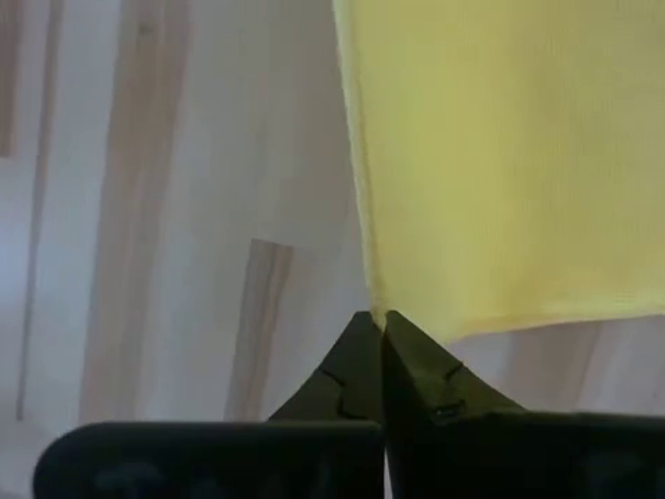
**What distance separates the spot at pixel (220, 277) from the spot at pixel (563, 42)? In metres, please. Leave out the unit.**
0.188

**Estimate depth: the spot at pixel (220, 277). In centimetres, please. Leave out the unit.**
23.4

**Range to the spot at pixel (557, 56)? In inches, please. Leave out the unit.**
7.2

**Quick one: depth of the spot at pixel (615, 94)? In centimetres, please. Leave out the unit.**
18.2

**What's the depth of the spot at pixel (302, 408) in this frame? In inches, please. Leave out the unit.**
2.4

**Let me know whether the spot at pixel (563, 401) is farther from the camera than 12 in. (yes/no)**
no

